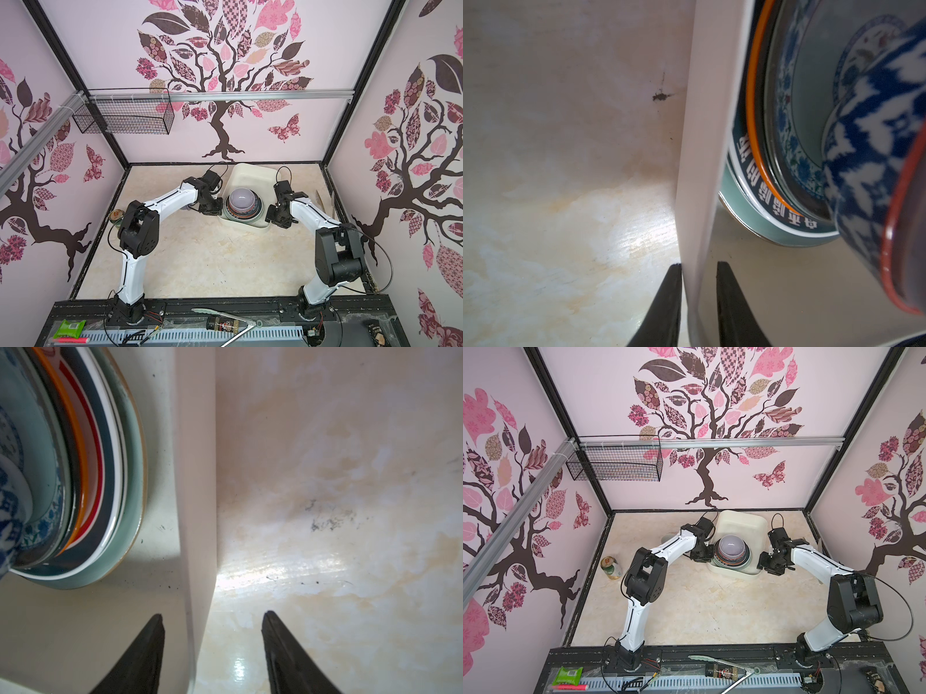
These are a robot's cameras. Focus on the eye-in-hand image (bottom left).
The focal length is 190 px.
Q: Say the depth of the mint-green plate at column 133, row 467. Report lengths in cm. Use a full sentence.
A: The mint-green plate at column 133, row 467 has a depth from the camera of 10.6 centimeters.
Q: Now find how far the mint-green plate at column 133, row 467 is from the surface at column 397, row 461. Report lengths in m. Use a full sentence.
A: distance from the surface at column 397, row 461 to the mint-green plate at column 133, row 467 is roughly 0.150 meters
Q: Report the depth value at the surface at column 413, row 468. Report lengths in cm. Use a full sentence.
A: The surface at column 413, row 468 appears at a camera distance of 11.8 centimeters.
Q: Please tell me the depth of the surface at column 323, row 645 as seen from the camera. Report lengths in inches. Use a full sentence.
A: Seen from the camera, the surface at column 323, row 645 lies at a depth of 6.4 inches.
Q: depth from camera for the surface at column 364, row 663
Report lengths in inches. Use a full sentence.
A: The range from the camera to the surface at column 364, row 663 is 6.3 inches.
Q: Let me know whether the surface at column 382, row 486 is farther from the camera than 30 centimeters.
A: No.
